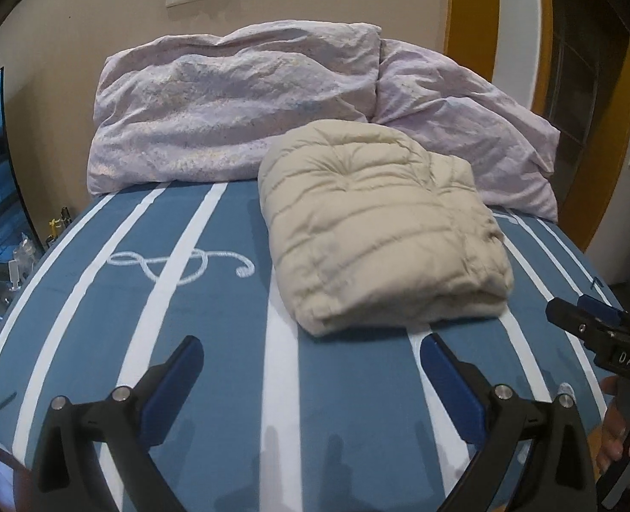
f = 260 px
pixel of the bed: (211, 370)
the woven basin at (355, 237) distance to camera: not visible
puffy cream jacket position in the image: (381, 230)
